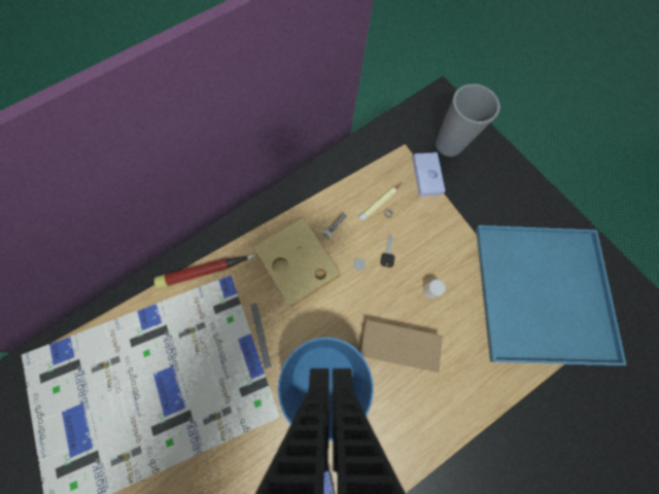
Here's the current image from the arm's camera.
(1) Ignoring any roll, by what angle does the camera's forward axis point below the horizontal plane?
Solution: About 73°
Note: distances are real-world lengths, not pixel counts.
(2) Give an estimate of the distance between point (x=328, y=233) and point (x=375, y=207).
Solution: About 89mm
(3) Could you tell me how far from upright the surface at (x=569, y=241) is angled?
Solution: About 90°
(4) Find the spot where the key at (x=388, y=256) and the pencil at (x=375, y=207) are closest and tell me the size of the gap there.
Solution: About 45mm
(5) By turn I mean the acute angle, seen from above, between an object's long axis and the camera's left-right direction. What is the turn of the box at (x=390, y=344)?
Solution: About 11°
